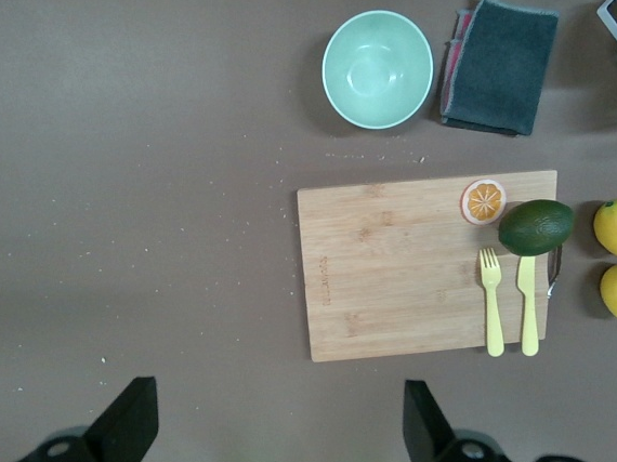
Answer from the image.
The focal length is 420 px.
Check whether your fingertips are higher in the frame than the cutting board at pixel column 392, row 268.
no
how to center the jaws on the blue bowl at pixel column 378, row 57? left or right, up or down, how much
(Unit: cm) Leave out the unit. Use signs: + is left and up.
(-9.0, 22.8)
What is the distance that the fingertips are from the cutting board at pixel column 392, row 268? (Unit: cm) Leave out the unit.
39.8
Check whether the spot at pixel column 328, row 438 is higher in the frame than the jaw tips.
no
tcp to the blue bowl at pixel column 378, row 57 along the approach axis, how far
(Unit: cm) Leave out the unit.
34.3
